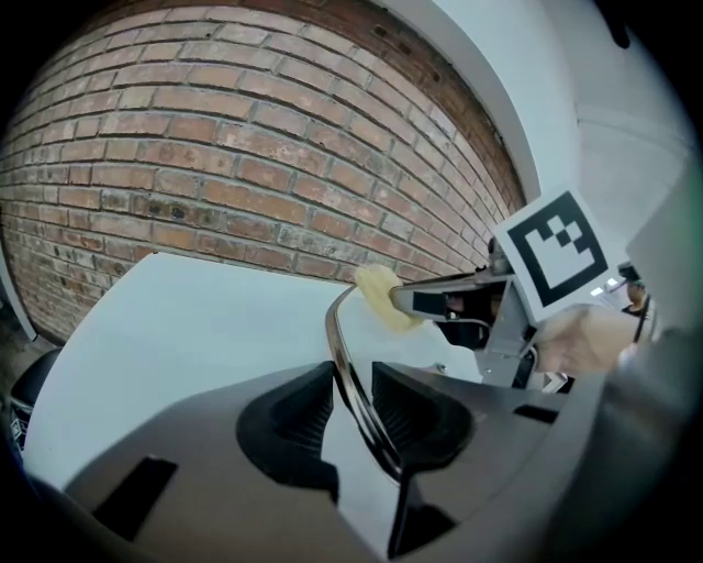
Of the spot at 466,191 and the sponge near 378,295, the one nearer the lens is the sponge near 378,295.
Of the spot at 349,200 and the spot at 405,368, the one nearer the lens is the spot at 405,368.
Of the spot at 278,310 and the spot at 214,367, the one nearer the lens is the spot at 214,367.
Of the spot at 443,298 and the spot at 265,236, the one nearer the lens is the spot at 443,298.
The spot at 278,310 lies at a distance from the spot at 443,298 of about 205 millimeters.
In the real scene, the spot at 405,368 and the sponge near 378,295 are separated by 113 millimeters, point to point.
As the crow flies, the spot at 349,200 to the spot at 214,367 is 397 millimeters.
From the spot at 265,236 to the spot at 466,191 it is 665 millimeters.
